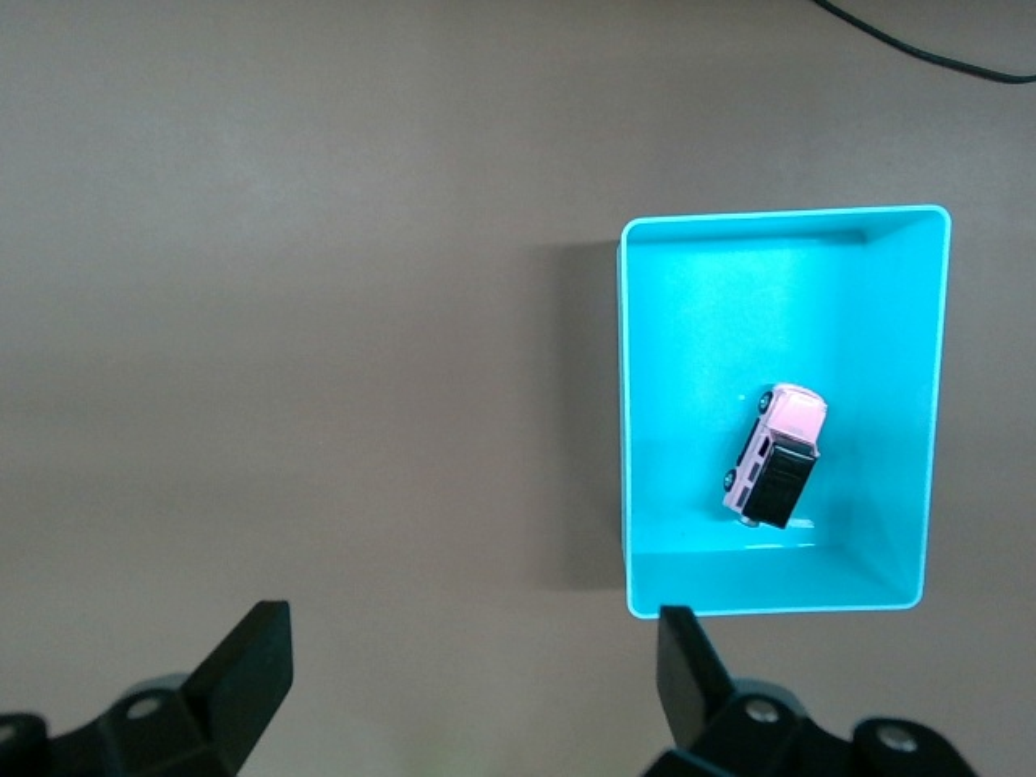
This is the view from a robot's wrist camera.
Which way sideways should the pink jeep toy move so that it sits halfway across the photo horizontally?
left

In the wrist camera's frame, what's the left/right, up/down and forward/back translation from the pink jeep toy at column 764, row 486 to the turquoise bin at column 821, row 300? Measure in cm. Positive means right and down and forward.
[5.7, -16.4, 1.5]

